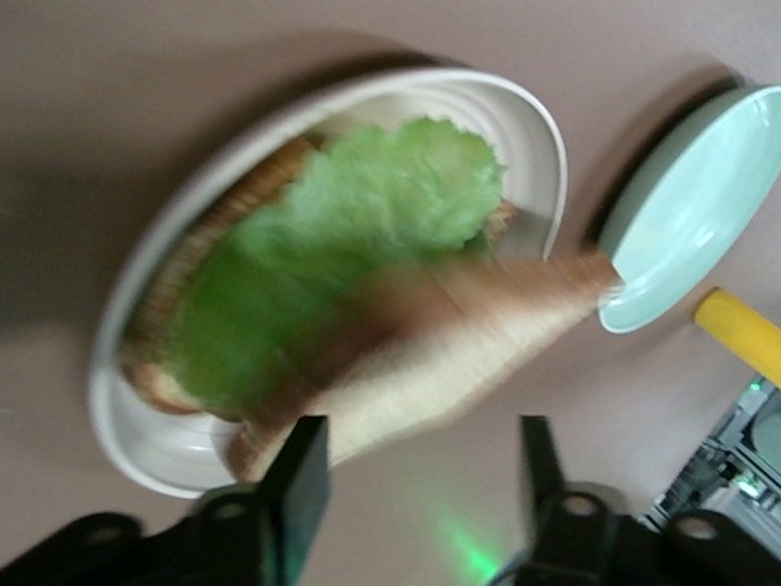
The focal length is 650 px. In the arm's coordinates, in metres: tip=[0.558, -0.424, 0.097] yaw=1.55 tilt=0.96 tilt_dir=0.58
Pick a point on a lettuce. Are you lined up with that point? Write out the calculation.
Lettuce: pixel (341, 230)
Where the gripper would land if it went straight down: (359, 371)
Gap right in the picture ≈ 0.017 m, after correcting for the viewing angle (in raw pixels, the point is left of the landing spot)
Gap up in the picture ≈ 0.020 m
Picture right, in the arm's axes = (cos(yaw), sin(yaw)) = (cos(1.55), sin(1.55)) = (0.021, 1.000)
Picture up, in the arm's axes = (-sin(yaw), cos(yaw)) = (-1.000, 0.021)
Move = gap right × picture right + gap up × picture up = 0.017 × (0.021, 1.000) + 0.020 × (-1.000, 0.021) = (-0.020, 0.017) m
Target = tip + move = (0.558, -0.424) + (-0.020, 0.017) = (0.538, -0.407) m
Distance to move = √((-0.020)² + 0.017²) = 0.026 m
Lined up (within 0.02 m)? 0.026 ≥ 0.02, so no
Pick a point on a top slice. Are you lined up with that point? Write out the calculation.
Top slice: pixel (459, 348)
Where the gripper would land if it went straight down: (359, 371)
Gap right in the picture ≈ 0.027 m
Gap up in the picture ≈ -0.003 m
Picture right, in the arm's axes = (cos(yaw), sin(yaw)) = (cos(1.55), sin(1.55)) = (0.021, 1.000)
Picture up, in the arm's axes = (-sin(yaw), cos(yaw)) = (-1.000, 0.021)
Move = gap right × picture right + gap up × picture up = 0.027 × (0.021, 1.000) + (-0.003) × (-1.000, 0.021) = (0.004, 0.027) m
Target = tip + move = (0.558, -0.424) + (0.004, 0.027) = (0.562, -0.397) m
Distance to move = √(0.004² + 0.027²) = 0.027 m
Lined up (within 0.02 m)? 0.027 ≥ 0.02, so no
